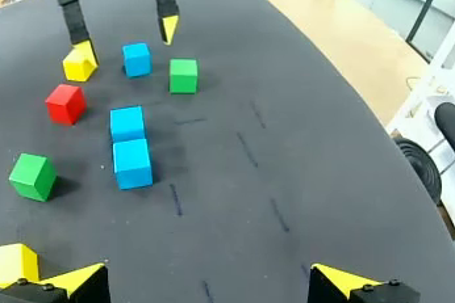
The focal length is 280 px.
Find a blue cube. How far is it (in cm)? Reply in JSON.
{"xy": [133, 167], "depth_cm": 21.6}
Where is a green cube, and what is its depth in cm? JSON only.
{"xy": [33, 173], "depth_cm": 19.8}
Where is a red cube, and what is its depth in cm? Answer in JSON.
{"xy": [66, 102], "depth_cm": 24.6}
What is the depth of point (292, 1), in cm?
241.3
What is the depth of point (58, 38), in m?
0.364
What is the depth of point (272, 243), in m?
0.227
